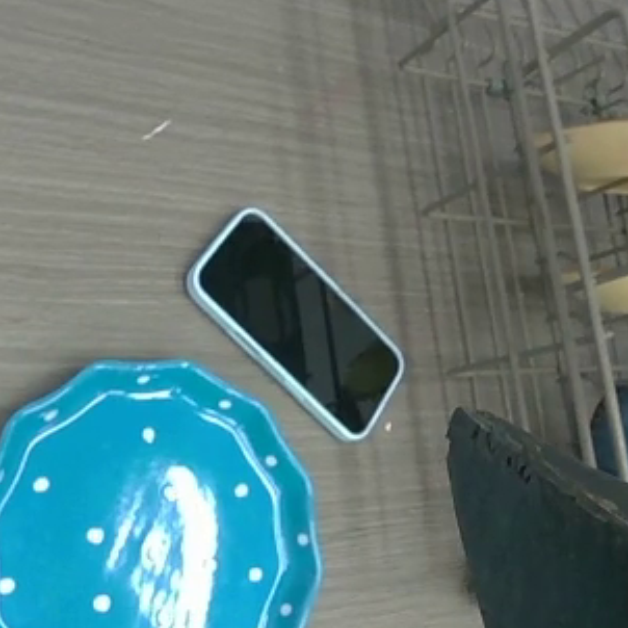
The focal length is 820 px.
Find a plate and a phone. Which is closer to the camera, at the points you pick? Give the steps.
Plate: at (140, 537), depth ~ 42.7 cm
Phone: at (256, 283), depth ~ 49.7 cm
Comparison: 42.7 < 49.7
Answer: plate
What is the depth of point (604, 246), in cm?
66.8
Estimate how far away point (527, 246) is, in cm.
63.3
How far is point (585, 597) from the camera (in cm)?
9.5
